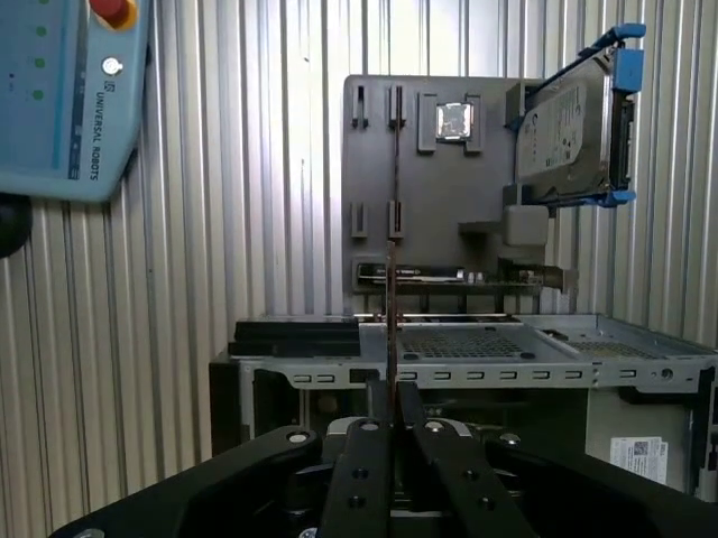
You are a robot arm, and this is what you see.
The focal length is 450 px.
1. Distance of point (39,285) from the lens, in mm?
443 mm
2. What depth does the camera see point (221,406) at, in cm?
28.8 cm
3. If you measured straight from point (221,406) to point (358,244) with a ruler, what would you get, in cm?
21.3 cm
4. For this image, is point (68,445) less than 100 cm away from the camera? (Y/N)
Y
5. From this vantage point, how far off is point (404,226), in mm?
441 mm
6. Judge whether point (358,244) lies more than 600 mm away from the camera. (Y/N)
N
